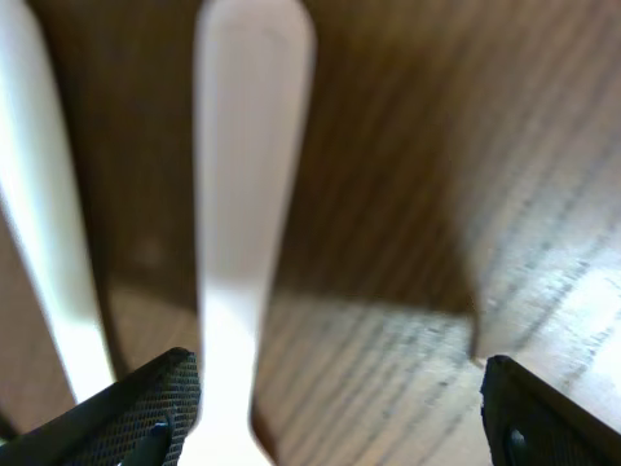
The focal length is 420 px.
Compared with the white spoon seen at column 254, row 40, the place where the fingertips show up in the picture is lower.
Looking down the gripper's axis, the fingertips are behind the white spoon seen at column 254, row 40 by 0.023 m.
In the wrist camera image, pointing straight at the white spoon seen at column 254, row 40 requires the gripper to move up.
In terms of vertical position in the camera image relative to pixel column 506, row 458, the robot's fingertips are further up.
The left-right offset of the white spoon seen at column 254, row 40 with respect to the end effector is 0.017 m left.
